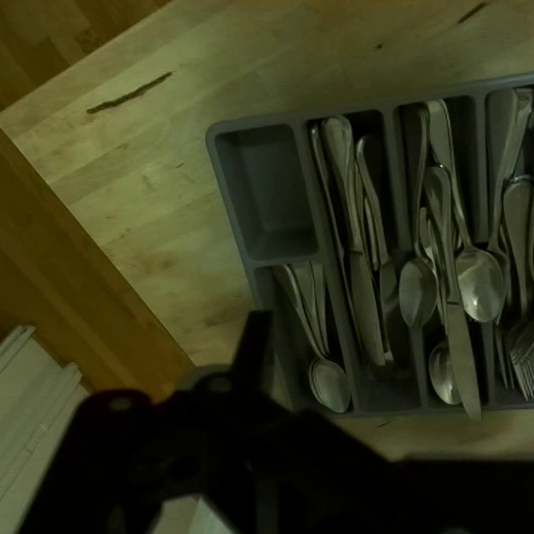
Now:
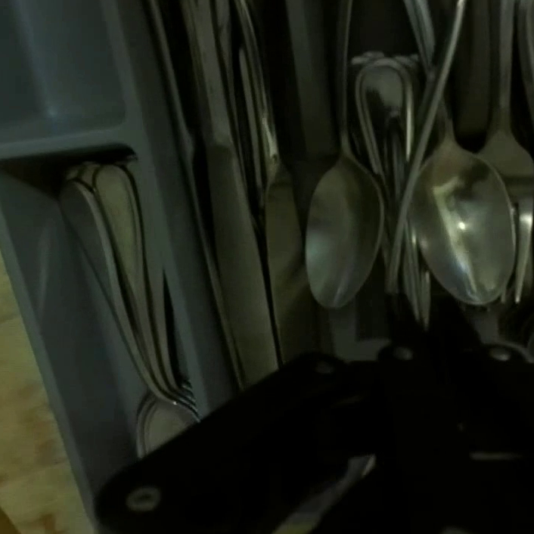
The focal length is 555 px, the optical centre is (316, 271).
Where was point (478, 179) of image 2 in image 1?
[483, 267]
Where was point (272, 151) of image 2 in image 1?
[384, 251]
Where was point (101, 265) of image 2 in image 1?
[293, 299]
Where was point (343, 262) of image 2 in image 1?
[416, 301]
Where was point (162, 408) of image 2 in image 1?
[323, 363]
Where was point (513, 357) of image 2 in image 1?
on the gripper
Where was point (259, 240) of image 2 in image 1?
[373, 288]
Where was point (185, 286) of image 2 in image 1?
[340, 315]
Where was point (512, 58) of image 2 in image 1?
[501, 213]
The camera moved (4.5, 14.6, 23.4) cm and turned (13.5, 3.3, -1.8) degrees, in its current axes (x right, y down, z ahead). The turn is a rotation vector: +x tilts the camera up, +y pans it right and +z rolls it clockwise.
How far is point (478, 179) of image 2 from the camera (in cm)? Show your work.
Same point in image 1: (483, 267)
Lens distortion: small
Corrected for the turn = (483, 267) rotated by (-13.5, -3.3, 1.8) degrees = (451, 404)
Shift in y = 404 − 179 = 225 px
Pixels from centre = 404 − 271 = 133 px
Depth = (focal length × move down − pixels from centre × move ahead) ÷ shift = (555 × 14.6 − 133 × 23.4) ÷ 225 = (8103 − 3112.2) ÷ 225 = 4990.8 ÷ 225 = 22.2 cm
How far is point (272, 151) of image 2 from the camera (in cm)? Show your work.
Same point in image 1: (384, 251)
Lens distortion: small
Corrected for the turn = (384, 251) rotated by (-13.5, -3.3, 1.8) degrees = (351, 385)
Shift in y = 385 − 151 = 234 px
Pixels from centre = 385 − 271 = 114 px
Depth = (focal length × move down − pixels from centre × move ahead) ÷ shift = (555 × 14.6 − 114 × 23.4) ÷ 234 = (8103 − 2667.6) ÷ 234 = 5435.4 ÷ 234 = 23.2 cm
